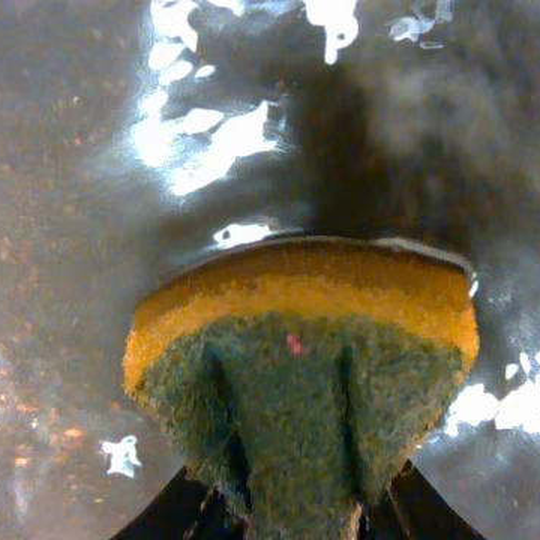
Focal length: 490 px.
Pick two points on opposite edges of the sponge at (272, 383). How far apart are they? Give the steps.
Real size ~ 4.2 cm
Edge pixels: (201, 481), (373, 248)
Size in the image = sqrt((373 - 201)**2 + (481 - 248)**2) = 290 px
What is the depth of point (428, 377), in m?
0.07
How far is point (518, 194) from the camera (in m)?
0.08
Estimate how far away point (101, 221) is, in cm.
8.4
